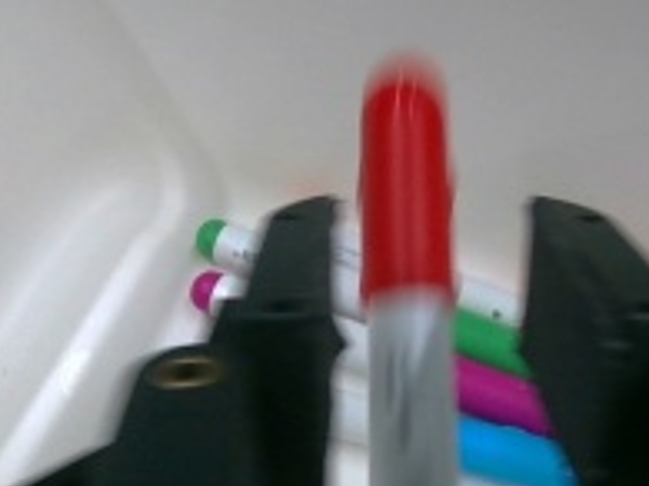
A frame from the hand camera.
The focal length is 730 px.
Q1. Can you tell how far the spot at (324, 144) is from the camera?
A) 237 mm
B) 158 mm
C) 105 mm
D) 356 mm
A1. A

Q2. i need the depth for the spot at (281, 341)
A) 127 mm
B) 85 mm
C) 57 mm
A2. B

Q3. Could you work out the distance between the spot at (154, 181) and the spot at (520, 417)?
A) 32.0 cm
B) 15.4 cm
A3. B

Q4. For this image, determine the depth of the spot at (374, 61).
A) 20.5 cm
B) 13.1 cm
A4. A

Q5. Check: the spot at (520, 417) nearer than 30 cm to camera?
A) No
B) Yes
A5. B

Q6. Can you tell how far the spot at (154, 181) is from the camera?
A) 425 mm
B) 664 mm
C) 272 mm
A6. C

